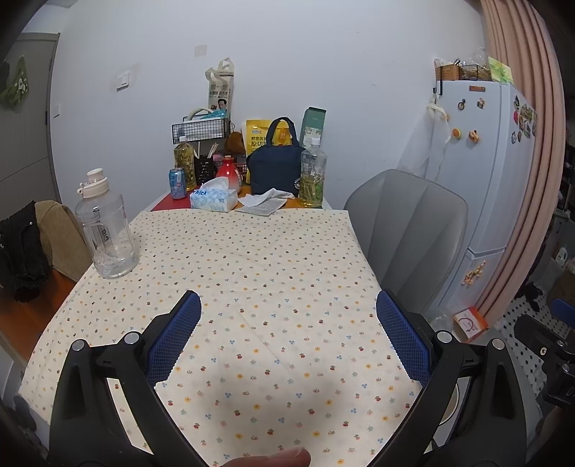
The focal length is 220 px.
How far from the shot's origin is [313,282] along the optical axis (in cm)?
41.9

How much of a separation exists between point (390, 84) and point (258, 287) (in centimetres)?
119.0

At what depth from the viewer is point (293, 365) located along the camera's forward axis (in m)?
0.262

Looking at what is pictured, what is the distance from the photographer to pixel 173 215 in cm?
64.0

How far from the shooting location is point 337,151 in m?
1.083

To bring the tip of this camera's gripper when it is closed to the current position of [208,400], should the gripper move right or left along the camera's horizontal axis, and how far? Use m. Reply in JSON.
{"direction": "left", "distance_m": 0.099}

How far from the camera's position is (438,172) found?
0.954m

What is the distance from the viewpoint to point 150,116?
0.890 metres

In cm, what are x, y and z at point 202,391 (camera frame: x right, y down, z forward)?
(-10.9, 20.8, 21.2)

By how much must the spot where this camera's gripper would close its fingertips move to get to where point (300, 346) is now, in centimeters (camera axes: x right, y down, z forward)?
(1.9, 13.6, 16.1)

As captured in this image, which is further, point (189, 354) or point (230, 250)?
point (230, 250)

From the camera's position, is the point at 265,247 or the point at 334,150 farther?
the point at 334,150

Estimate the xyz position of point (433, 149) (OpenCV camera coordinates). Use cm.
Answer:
(83.2, -45.6, 99.3)

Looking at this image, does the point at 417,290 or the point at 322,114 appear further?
the point at 322,114

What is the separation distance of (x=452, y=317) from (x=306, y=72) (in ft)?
5.304

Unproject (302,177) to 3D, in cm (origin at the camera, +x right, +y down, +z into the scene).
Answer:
(5.0, -17.5, 72.7)

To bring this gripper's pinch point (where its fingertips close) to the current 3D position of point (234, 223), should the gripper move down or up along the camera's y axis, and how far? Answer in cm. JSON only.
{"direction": "up", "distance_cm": 5.4}

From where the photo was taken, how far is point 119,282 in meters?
0.361

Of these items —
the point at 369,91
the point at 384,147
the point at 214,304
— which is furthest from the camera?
the point at 384,147

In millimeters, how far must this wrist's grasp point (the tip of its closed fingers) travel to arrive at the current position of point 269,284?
287

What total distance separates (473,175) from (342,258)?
0.889 m

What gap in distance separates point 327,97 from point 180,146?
2.385 ft

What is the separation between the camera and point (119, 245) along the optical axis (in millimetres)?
369

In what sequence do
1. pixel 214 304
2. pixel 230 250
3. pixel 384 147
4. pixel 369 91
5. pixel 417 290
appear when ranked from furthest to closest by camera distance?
pixel 384 147 > pixel 369 91 > pixel 417 290 > pixel 230 250 > pixel 214 304

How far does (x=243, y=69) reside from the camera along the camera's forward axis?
33.21 inches

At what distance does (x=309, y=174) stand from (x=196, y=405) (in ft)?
2.207

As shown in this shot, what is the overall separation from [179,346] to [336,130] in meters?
1.140
